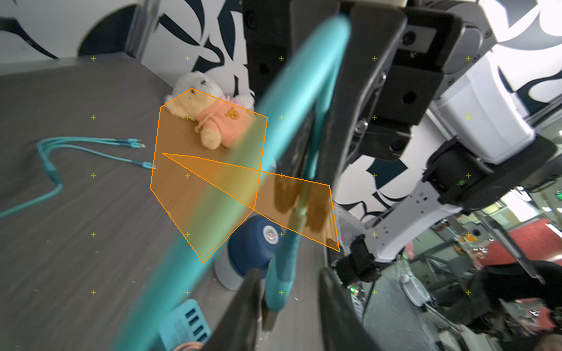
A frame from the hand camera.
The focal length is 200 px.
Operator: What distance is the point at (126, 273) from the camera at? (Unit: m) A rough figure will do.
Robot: I'd estimate 0.26 m.
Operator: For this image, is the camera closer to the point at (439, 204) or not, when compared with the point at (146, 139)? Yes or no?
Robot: Yes.
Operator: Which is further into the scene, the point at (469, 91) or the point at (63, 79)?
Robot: That would be the point at (63, 79).
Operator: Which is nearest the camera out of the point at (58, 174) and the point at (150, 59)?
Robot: The point at (58, 174), by the look of it.
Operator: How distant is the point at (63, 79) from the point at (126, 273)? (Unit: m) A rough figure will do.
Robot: 0.38 m
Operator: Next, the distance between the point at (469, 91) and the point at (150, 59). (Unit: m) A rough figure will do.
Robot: Roughly 0.76 m in a straight line.
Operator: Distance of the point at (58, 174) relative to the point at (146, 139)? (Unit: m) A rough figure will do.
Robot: I'd say 0.15 m.
